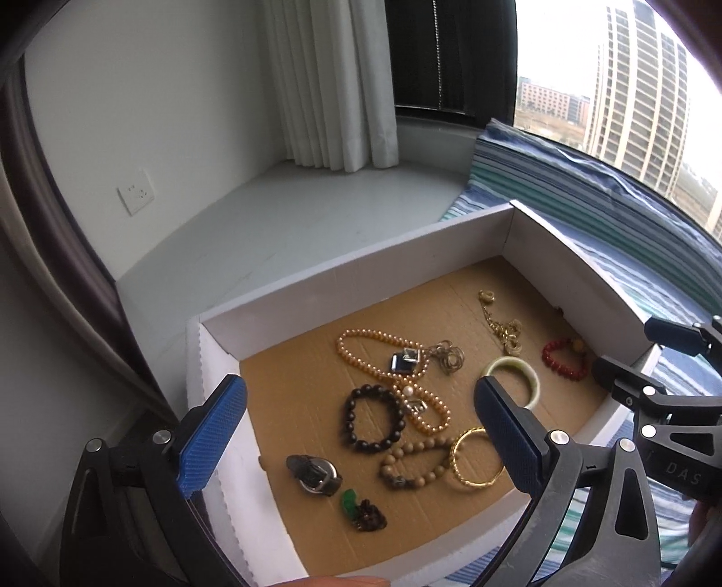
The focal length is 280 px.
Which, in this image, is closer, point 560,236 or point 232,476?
point 232,476

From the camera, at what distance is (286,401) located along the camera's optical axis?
30.1 cm

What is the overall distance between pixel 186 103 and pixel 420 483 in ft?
2.934

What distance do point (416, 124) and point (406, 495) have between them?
799mm

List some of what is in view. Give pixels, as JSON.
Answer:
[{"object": "dark bead bracelet", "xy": [373, 419]}, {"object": "pearl strand", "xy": [388, 375]}]

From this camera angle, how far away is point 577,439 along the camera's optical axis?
0.216 m

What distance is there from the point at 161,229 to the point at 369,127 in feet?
2.050

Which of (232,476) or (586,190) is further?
(586,190)

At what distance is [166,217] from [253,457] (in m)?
0.676

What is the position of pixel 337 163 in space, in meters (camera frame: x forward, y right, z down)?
(0.703, -0.059, -0.372)

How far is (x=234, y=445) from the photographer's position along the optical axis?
0.704ft

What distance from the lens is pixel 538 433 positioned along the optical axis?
0.216 feet

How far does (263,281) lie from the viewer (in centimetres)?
45.0

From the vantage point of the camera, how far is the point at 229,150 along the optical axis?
0.667 meters

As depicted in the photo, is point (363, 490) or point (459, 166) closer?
point (363, 490)

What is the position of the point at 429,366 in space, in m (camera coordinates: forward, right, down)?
(0.314, 0.083, 0.080)

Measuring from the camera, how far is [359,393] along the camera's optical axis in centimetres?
29.4

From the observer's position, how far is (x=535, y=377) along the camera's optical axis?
0.274m
